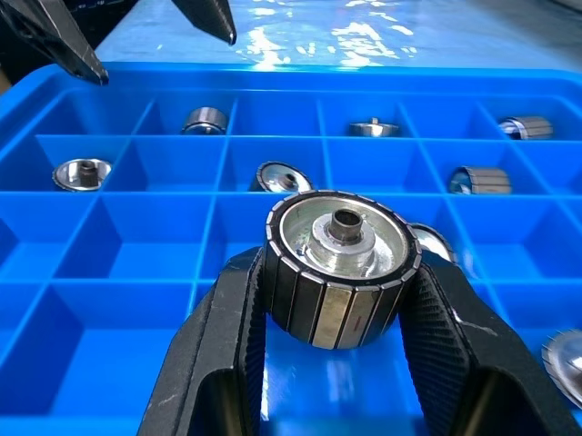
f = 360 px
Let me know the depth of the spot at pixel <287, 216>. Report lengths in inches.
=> Roughly 3.5 inches
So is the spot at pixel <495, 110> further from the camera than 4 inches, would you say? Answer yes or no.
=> Yes
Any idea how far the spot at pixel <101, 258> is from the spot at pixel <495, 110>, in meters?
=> Roughly 0.244 meters
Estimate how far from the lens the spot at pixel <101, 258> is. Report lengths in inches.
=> Roughly 6.4 inches
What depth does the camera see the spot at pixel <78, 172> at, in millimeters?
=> Roughly 189 millimeters
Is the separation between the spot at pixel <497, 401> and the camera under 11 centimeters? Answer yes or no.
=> Yes
